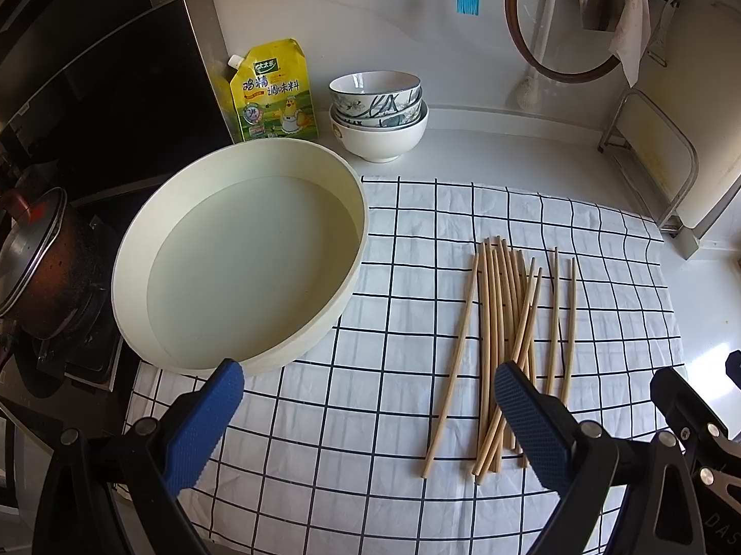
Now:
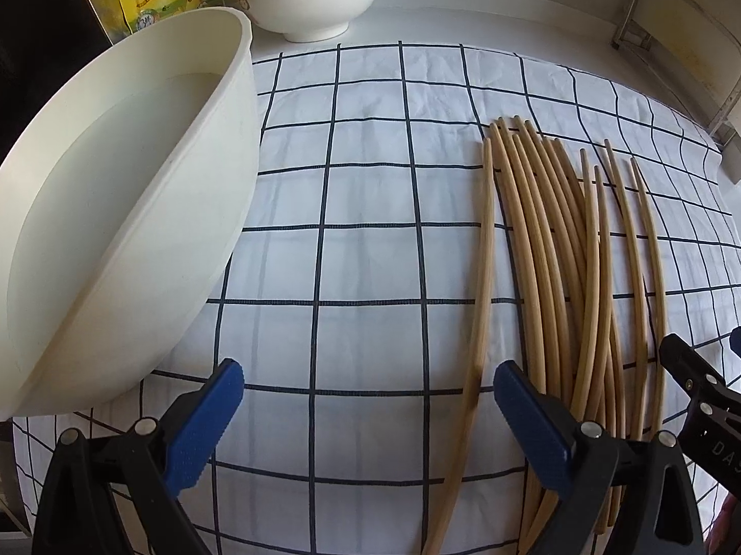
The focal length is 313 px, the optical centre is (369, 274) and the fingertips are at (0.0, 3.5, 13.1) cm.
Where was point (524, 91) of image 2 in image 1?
[506, 217]
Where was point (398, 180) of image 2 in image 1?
[427, 276]
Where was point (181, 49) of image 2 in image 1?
[298, 162]
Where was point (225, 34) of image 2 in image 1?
[335, 169]
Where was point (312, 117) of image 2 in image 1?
[382, 231]
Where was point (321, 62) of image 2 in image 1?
[387, 190]
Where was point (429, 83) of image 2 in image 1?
[450, 213]
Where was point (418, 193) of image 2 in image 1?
[437, 285]
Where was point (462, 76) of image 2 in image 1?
[470, 208]
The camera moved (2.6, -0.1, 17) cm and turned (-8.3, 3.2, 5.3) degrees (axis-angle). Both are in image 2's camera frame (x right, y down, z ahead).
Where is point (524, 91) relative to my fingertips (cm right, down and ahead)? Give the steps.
In image 1: (506, 217)
Lens distortion: too large to triangulate
Depth by eye: about 18.5 cm
Right of the camera: about 11.7 cm
Down from the camera: about -13.8 cm
Offset = (right, down, depth) - fingertips = (11.7, -13.8, 18.5) - (0.0, 3.5, 13.1) = (11.7, -17.3, 5.4) cm
Would closing now pinch that exact spot? no
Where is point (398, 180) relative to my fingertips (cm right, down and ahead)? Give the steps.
In image 1: (427, 276)
Lens distortion: small
Without the rotation = (427, 276) rotated by (8.3, -3.2, -5.3) degrees = (407, 226)
Parallax in y = 226 - 180 = 46 px
Pixels from centre = 226 - 274 = -48 px
Depth = (focal length * move down - pixels from centre * move ahead) / parallax = (313 * (-0.1) - (-48) * 17) / 46 = (-31.3 - (-816)) / 46 = 784.7 / 46 = 17.1 cm
Right of the camera: about 1.6 cm
Down from the camera: about -5.3 cm
Offset = (right, down, depth) - fingertips = (1.6, -5.3, 17.1) - (0.0, 3.5, 13.1) = (1.6, -8.8, 4.0) cm
Would closing now pinch that exact spot? no
